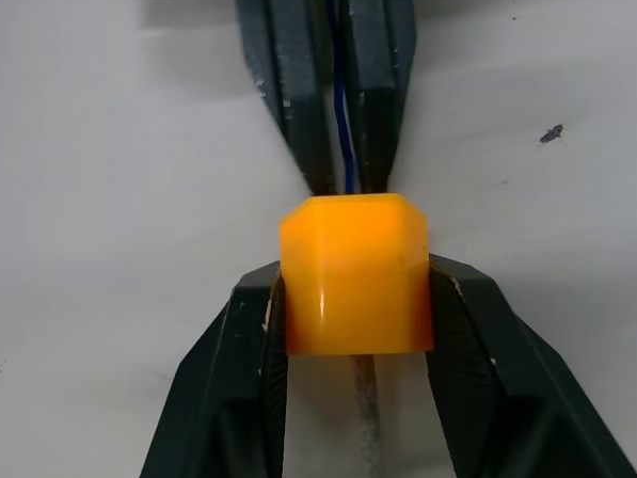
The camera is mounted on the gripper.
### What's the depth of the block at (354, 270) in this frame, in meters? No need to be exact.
0.08 m

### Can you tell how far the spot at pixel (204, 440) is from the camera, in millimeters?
55 mm

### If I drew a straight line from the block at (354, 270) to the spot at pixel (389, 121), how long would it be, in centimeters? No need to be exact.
4 cm

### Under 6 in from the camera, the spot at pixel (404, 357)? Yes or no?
Yes

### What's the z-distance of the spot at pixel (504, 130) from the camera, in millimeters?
109 mm

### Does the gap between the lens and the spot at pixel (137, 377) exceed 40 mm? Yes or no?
Yes

